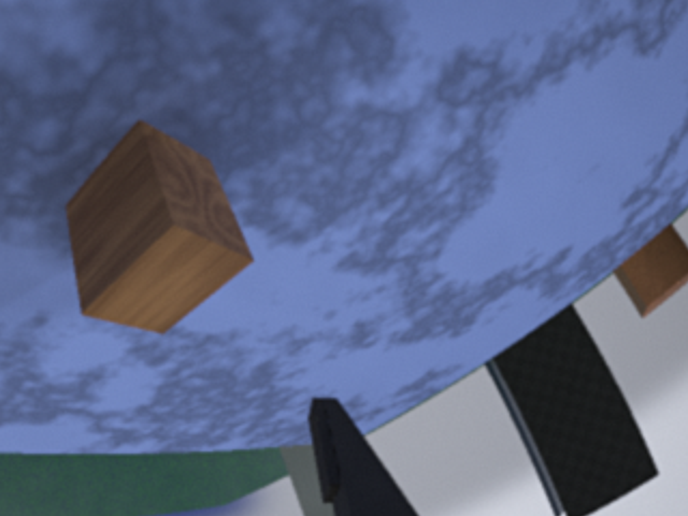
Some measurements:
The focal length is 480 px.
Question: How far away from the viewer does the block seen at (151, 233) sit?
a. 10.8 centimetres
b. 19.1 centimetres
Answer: a.

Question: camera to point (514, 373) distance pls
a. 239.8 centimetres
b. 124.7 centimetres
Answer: b.

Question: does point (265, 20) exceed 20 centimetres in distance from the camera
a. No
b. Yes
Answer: a.

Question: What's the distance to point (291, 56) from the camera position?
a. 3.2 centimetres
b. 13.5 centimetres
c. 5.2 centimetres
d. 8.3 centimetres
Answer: b.

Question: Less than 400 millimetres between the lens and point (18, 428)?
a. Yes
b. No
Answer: a.

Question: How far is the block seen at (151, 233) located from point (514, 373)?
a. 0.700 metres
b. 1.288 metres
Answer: b.

